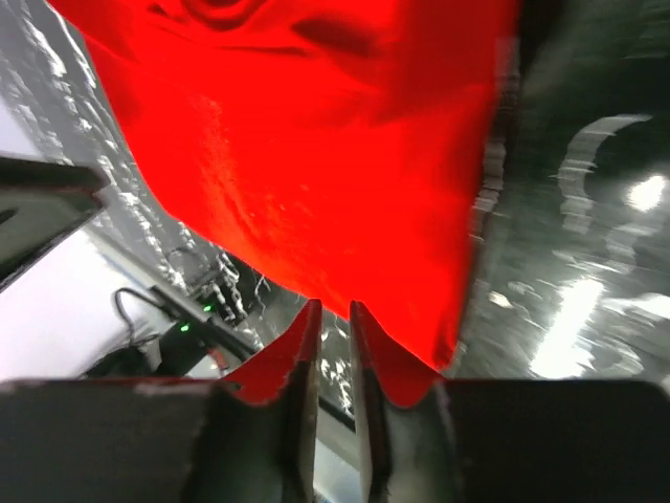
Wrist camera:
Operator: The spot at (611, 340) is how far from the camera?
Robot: Approx. 14.7 cm
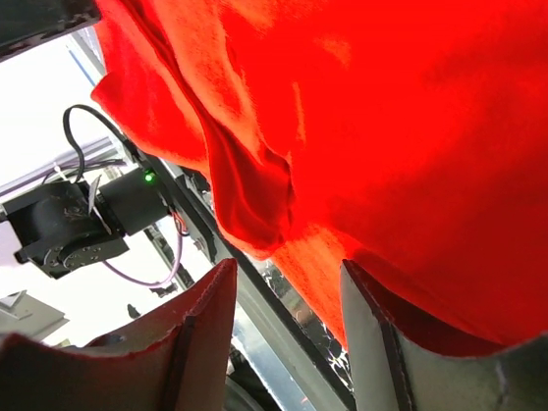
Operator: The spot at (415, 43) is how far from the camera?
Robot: Approx. 6.9 cm
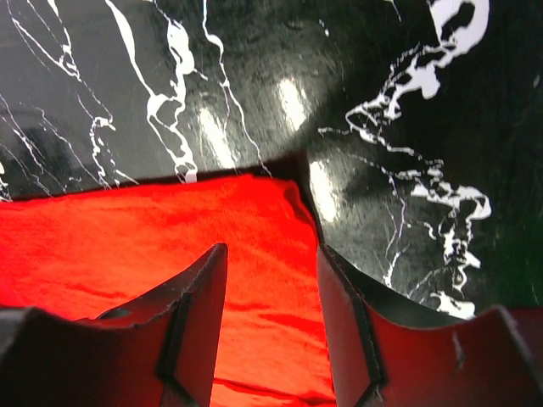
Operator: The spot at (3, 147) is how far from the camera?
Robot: Approx. 24.0 cm
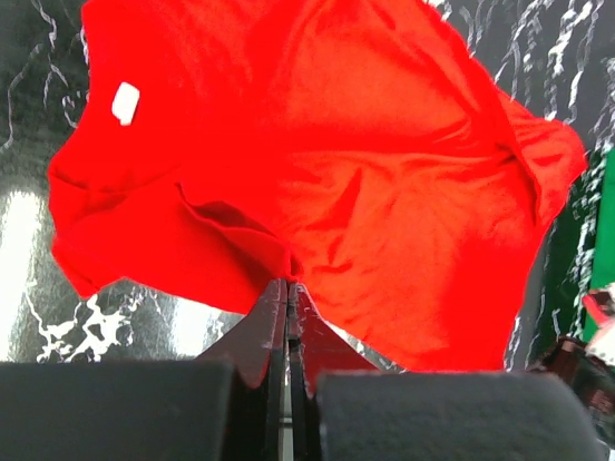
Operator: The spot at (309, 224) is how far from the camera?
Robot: Approx. 41.3 cm
